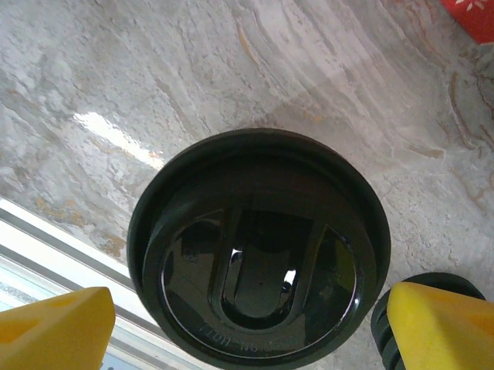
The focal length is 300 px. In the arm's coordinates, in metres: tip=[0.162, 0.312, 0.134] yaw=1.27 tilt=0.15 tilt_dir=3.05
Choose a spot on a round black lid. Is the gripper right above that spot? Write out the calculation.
Round black lid: at (258, 262)
Where the gripper would land: (251, 299)
Offset right in the image ≈ 0.003 m
Offset up in the image ≈ 0.015 m
Image right, in the arm's axes = (cos(yaw), sin(yaw)) = (cos(1.27), sin(1.27)) = (0.296, 0.955)
Image up, in the arm's axes = (-sin(yaw), cos(yaw)) = (-0.955, 0.296)
Move = offset right × image right + offset up × image up = 0.003 × (0.296, 0.955) + 0.015 × (-0.955, 0.296) = (-0.013, 0.007) m
Goal = tip + move = (0.162, 0.312) + (-0.013, 0.007) = (0.149, 0.319) m
Distance to move = √((-0.013)² + 0.007²) = 0.015 m
Lined up (within 0.02 m)? 0.015 < 0.02, so yes
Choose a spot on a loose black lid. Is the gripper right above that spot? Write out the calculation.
Loose black lid: at (432, 279)
Where the gripper would land: (251, 299)
Offset right in the image ≈ 0.134 m
Offset up in the image ≈ -0.075 m, ignoring height (the point only appears above the landing spot because of the viewpoint)
Image right, in the arm's axes = (cos(yaw), sin(yaw)) = (cos(1.27), sin(1.27)) = (0.296, 0.955)
Image up, in the arm's axes = (-sin(yaw), cos(yaw)) = (-0.955, 0.296)
Move = offset right × image right + offset up × image up = 0.134 × (0.296, 0.955) + (-0.075) × (-0.955, 0.296) = (0.111, 0.106) m
Goal = tip + move = (0.162, 0.312) + (0.111, 0.106) = (0.273, 0.418) m
Distance to move = √(0.111² + 0.106²) = 0.153 m
Lined up (within 0.02 m)? 0.153 ≥ 0.02, so no
